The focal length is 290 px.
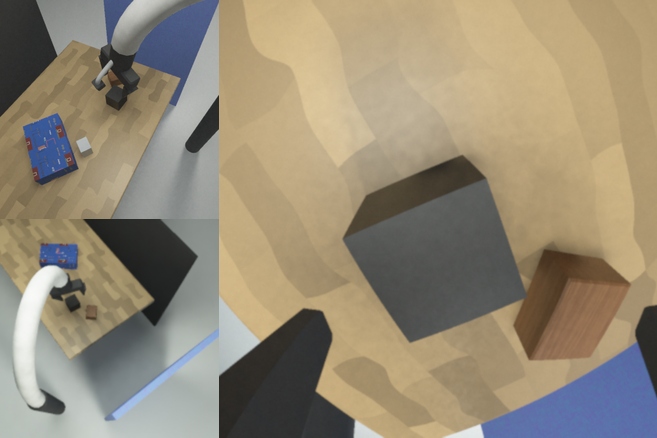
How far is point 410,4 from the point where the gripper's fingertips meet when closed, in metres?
0.145

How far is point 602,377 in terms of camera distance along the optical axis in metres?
0.456

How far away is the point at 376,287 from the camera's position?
109mm

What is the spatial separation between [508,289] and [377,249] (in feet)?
0.177

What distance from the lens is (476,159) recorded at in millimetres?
149

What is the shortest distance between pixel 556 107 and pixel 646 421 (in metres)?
0.536

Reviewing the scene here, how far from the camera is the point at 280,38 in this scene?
0.118 metres

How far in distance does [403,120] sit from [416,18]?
0.052m

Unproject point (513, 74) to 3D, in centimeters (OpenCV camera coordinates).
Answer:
(3.6, -7.4, 13.4)

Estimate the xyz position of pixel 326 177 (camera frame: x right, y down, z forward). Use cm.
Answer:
(-5.9, -2.1, 14.7)

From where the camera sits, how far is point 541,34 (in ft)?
0.413

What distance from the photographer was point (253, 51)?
0.389ft

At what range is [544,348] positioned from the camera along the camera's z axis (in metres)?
0.153

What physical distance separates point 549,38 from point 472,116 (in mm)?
61

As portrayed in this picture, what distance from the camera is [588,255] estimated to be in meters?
0.176

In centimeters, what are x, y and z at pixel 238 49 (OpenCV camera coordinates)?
(-11.2, -8.9, 11.7)

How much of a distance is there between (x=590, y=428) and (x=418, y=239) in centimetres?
53.8

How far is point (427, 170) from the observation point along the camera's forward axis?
0.145m

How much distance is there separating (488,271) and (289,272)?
0.125 meters
